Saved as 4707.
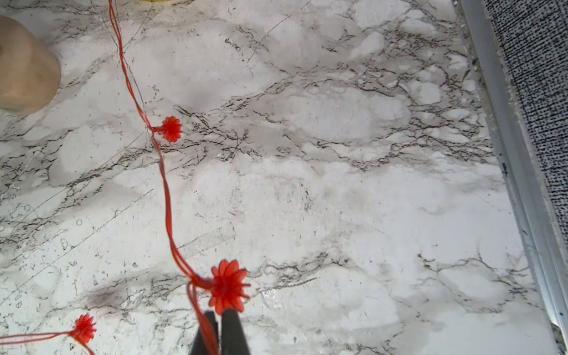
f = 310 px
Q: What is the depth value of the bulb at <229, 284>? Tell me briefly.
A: The bulb at <229, 284> sits about 9.3 cm away.
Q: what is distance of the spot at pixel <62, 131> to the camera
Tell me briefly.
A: It's 26.6 cm away.
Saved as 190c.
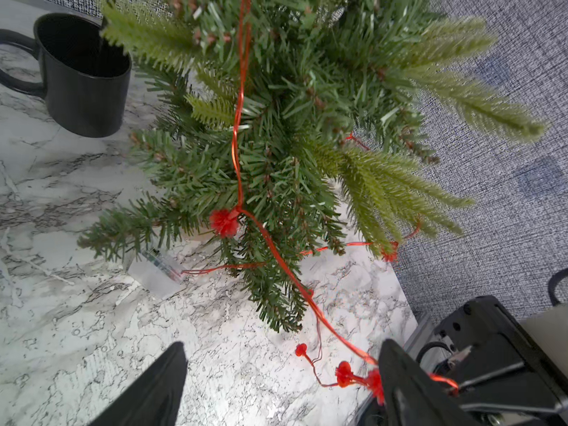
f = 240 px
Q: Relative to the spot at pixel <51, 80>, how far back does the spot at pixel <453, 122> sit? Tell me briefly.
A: 35.3 cm farther.
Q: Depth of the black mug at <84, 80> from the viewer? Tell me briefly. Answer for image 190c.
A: 24.0 cm.
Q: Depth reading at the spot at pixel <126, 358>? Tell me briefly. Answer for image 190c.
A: The camera is 24.7 cm from the spot at pixel <126, 358>.
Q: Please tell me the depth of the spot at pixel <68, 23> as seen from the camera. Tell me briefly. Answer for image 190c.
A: The depth is 25.4 cm.
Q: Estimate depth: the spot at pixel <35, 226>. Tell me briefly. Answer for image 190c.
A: Roughly 24.1 cm.
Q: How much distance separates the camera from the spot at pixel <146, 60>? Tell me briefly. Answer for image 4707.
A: Estimated at 29.1 cm.
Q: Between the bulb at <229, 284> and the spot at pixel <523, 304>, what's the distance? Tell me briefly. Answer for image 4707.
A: It comes to 32.9 cm.
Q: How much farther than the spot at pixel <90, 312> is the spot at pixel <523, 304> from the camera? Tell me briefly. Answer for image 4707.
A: 7.6 cm farther.
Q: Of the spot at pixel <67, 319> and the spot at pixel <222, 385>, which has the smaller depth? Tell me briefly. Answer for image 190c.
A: The spot at pixel <67, 319> is closer.
